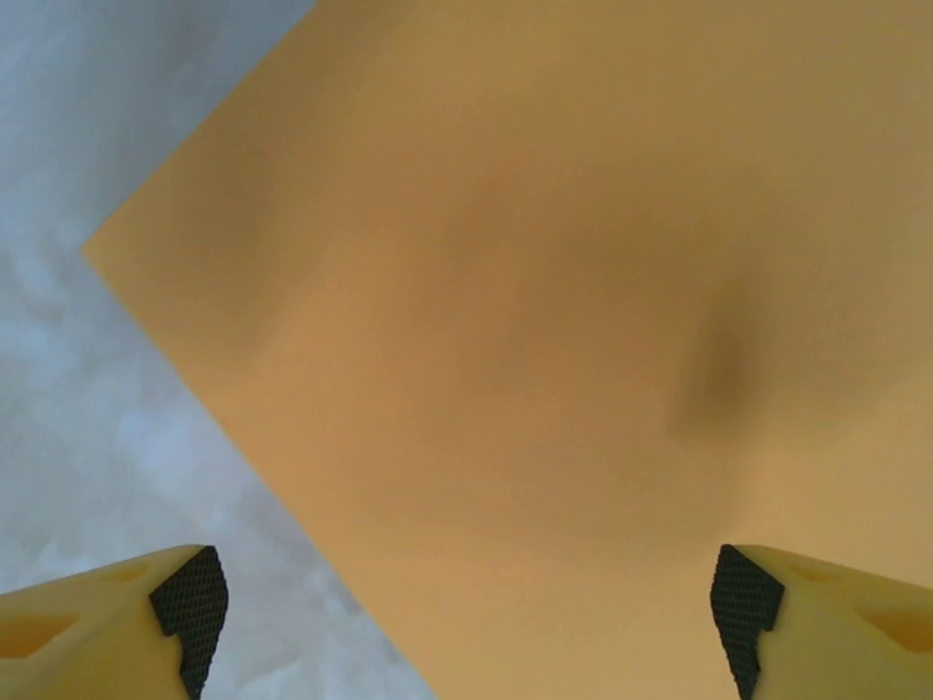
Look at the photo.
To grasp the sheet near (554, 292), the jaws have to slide right.
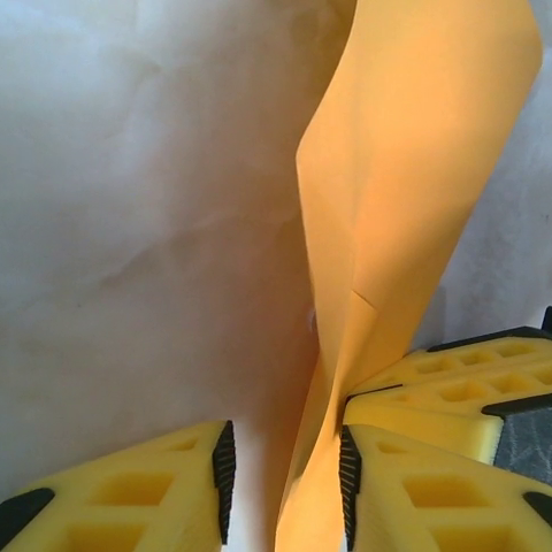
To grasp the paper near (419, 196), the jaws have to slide right.
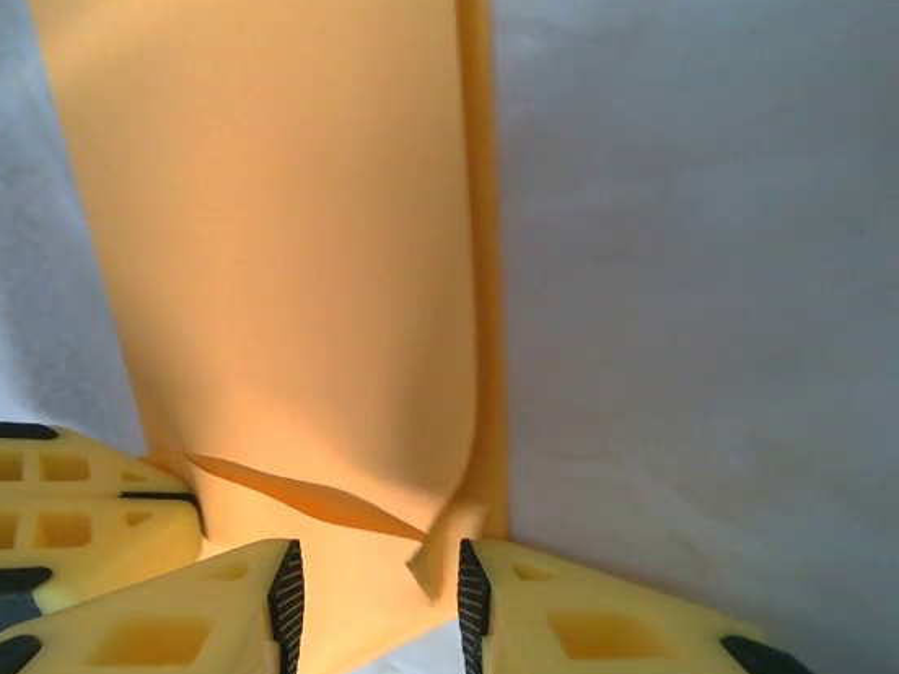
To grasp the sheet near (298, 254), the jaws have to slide left.
